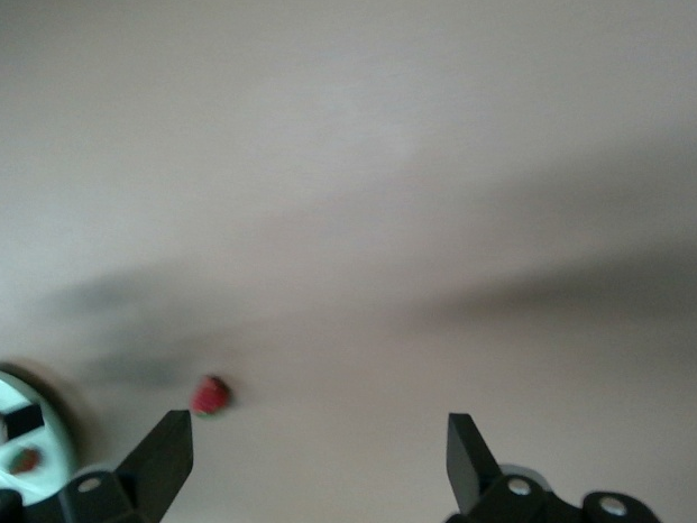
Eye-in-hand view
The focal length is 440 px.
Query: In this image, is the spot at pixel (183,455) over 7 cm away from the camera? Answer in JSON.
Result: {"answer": true}
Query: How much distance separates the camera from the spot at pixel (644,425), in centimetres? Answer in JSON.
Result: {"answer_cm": 29.4}
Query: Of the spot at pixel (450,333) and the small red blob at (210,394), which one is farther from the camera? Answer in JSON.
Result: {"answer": "small red blob at (210,394)"}
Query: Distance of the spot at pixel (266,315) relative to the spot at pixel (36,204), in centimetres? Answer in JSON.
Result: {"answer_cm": 26.1}
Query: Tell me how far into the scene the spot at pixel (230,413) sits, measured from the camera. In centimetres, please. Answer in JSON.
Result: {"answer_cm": 41.1}
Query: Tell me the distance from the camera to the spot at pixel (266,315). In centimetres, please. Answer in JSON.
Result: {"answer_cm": 37.0}
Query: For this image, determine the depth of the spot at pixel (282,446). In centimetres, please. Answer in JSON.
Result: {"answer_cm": 40.2}
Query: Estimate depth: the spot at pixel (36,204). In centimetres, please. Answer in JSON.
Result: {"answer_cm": 42.2}
